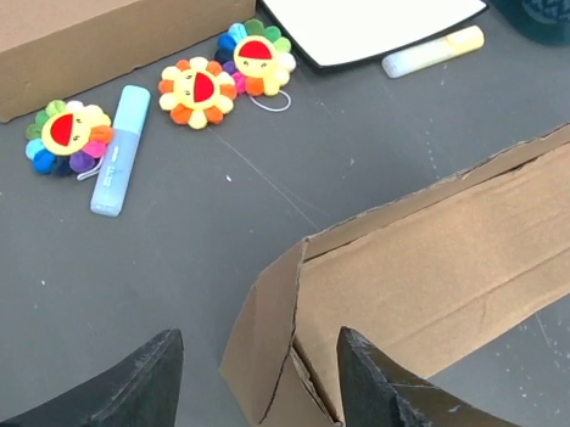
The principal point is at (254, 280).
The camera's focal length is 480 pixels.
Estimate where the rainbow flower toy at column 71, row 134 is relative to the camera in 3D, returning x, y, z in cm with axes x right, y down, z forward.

(-14.5, -11.6, 37.4)

